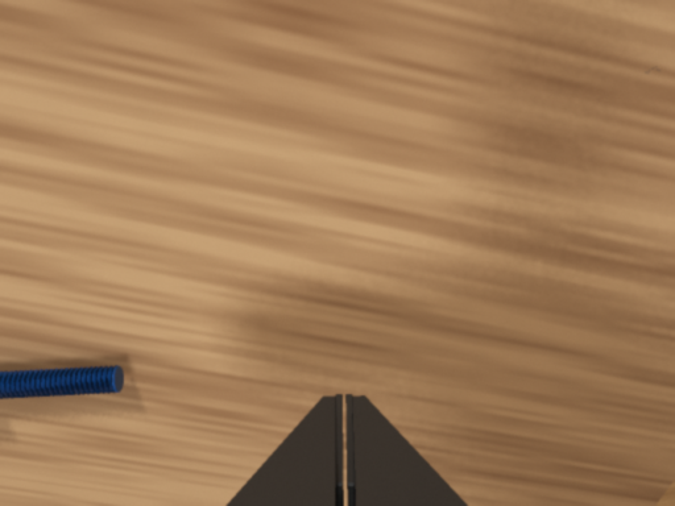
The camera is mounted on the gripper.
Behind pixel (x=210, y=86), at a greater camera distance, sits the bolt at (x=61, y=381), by 34 millimeters.
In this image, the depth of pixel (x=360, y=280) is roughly 176 millimeters.
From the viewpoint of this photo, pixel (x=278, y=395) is 199 millimeters away.
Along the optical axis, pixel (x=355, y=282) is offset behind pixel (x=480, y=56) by 32 millimeters.
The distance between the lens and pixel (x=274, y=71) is 147 millimeters.
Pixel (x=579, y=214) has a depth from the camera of 166 millimeters.
